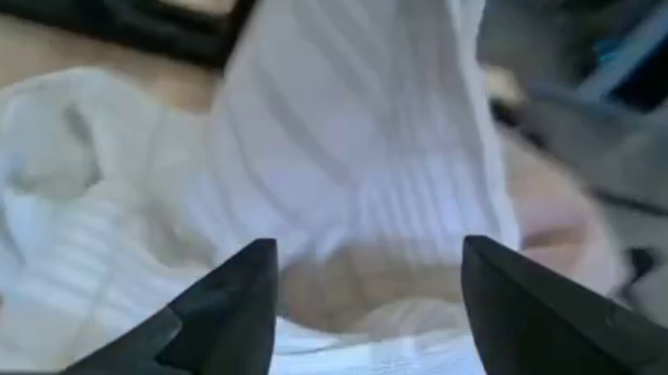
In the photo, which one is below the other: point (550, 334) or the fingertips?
point (550, 334)
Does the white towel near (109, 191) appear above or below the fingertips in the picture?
above
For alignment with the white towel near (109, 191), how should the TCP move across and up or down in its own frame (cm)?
left 13.6 centimeters, down 6.4 centimeters
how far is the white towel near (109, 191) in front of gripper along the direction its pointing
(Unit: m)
0.203 meters
